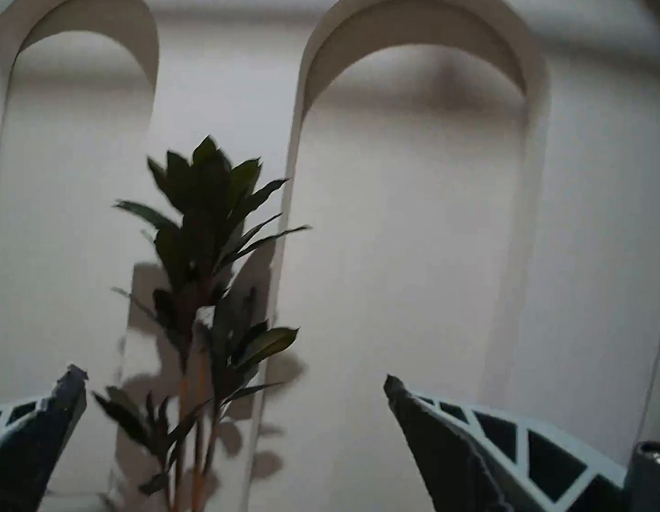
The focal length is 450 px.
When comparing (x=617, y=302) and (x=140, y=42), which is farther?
(x=140, y=42)

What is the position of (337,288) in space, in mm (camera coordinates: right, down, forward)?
(37, 118, 1648)

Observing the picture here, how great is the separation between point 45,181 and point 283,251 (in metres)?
1.035

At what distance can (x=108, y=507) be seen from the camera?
4.884 ft

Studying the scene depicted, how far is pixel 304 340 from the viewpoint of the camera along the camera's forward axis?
5.440 feet

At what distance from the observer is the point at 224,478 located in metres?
1.479

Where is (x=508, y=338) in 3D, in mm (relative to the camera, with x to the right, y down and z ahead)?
(588, 265, 1502)

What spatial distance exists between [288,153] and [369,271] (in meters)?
0.514

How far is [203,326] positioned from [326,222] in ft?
2.011

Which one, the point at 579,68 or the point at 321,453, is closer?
the point at 579,68

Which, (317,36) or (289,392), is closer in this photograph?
(317,36)

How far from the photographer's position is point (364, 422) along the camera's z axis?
165.7cm

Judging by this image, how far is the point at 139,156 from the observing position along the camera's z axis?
162.6 cm

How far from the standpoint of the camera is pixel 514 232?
1.589m

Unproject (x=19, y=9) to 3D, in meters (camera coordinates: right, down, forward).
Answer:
(-1.204, -1.007, 1.489)

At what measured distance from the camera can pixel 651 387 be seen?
1.626 metres

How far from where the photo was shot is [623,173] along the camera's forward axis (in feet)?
4.668

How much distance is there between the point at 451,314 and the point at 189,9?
1.400m

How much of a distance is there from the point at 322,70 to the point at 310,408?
1.254 metres

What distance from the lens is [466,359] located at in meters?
1.634

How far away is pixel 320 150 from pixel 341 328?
65.5cm
